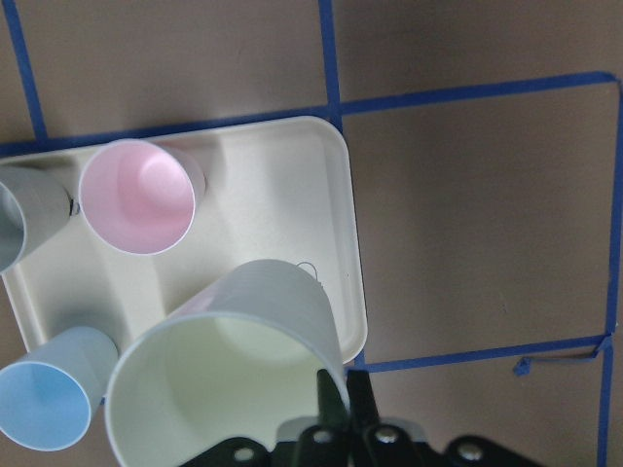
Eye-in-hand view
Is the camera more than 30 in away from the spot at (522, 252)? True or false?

False

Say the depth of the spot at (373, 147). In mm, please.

I'd estimate 377 mm.

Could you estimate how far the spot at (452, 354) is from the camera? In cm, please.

Maybe 42.8 cm.

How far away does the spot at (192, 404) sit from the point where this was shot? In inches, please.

About 7.4 in.

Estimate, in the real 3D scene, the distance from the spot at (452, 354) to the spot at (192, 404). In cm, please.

I'd say 30.5 cm.

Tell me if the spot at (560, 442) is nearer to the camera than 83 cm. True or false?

True

